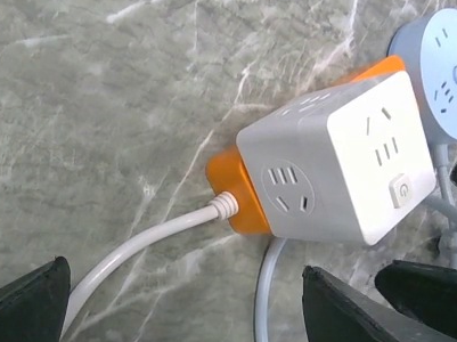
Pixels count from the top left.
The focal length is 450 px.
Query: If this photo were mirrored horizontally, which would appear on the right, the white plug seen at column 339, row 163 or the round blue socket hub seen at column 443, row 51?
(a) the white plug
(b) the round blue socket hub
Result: a
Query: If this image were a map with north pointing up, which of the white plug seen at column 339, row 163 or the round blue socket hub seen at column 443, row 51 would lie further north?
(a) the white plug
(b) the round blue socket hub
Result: b
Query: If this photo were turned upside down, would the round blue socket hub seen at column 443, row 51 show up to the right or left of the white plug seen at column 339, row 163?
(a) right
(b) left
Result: b
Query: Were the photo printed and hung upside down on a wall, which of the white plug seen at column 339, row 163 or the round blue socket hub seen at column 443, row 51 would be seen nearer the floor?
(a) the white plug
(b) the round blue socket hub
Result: b
